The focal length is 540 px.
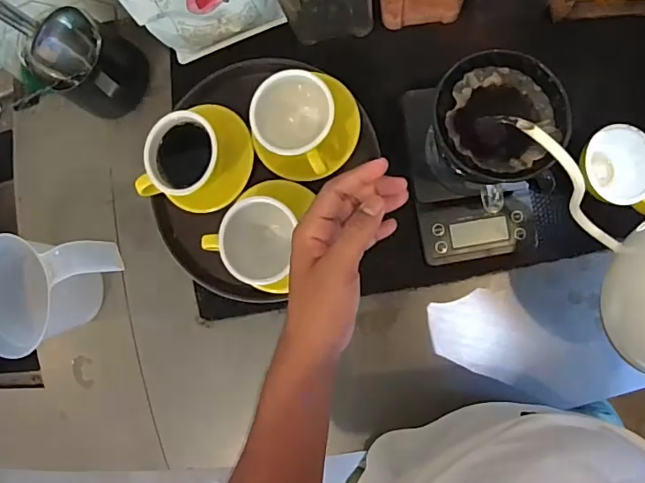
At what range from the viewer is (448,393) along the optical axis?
59.6cm

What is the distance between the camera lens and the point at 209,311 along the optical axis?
0.632 metres

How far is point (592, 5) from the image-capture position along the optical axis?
55.0 centimetres

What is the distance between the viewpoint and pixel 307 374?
0.372 m

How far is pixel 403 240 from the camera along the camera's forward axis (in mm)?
599

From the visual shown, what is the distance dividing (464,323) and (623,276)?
0.237 meters

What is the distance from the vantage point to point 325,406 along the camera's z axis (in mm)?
390

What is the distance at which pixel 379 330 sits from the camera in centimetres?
61.7

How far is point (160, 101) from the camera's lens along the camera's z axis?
2.152ft

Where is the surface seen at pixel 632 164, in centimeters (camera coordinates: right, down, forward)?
(34.5, -8.6, 53.2)

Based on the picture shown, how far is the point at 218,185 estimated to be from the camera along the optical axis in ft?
1.995

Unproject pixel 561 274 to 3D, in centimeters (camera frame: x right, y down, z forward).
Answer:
(27.5, 4.0, 58.5)

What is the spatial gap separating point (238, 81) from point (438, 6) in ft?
0.789

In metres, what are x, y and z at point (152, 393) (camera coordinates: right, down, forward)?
(-0.220, 0.187, 0.636)
